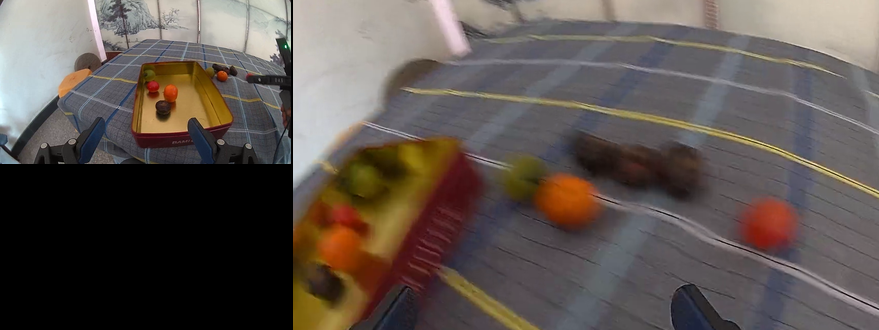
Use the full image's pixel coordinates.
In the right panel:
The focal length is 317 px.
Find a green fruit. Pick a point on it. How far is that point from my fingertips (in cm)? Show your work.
Where the fingertips would meet: at (546, 284), depth ≈ 12.9 cm
Green fruit: at (523, 175), depth ≈ 23.2 cm
Forward = object depth − fingertip depth = 23.2 − 12.9 = 10.3 cm
Right of the fingertips ≈ -1.6 cm
Down from the fingertips ≈ -5.2 cm
Total distance = √(forward² + right² + down²) = √(10.3² + (-1.6)² + (-5.2)²) = 11.6 cm
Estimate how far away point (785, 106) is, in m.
0.251
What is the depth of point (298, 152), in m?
1.246
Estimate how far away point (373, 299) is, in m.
0.165
